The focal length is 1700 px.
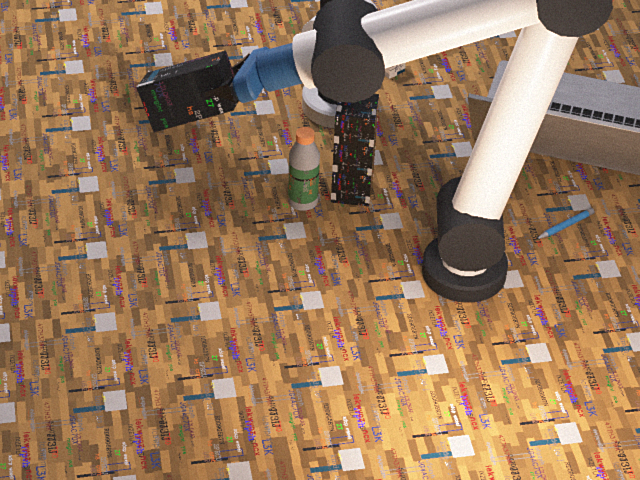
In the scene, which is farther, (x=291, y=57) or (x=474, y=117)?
(x=474, y=117)

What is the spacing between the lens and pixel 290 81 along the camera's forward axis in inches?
95.43

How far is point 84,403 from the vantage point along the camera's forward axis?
2504 millimetres

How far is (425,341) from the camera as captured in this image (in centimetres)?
261.9

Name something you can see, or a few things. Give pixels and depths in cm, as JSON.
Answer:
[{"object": "box", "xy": [354, 151], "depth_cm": 276.1}, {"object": "bottle", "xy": [303, 171], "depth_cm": 276.8}]

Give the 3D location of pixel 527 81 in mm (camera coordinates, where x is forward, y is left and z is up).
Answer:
(2412, -295, 225)

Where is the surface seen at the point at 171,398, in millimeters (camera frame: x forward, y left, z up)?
(2517, 220, -235)

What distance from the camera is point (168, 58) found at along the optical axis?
3.117 m

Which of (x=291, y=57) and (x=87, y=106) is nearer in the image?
(x=291, y=57)

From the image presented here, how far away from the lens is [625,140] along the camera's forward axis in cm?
276.9

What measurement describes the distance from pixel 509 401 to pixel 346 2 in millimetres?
641

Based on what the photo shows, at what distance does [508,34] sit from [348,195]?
581 millimetres

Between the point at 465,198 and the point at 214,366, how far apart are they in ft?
1.506

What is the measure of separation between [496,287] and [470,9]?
530mm

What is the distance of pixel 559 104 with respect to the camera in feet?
9.960

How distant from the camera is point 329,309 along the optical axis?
8.734 feet

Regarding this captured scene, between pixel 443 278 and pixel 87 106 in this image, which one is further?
pixel 87 106

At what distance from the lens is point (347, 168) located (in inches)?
109.75
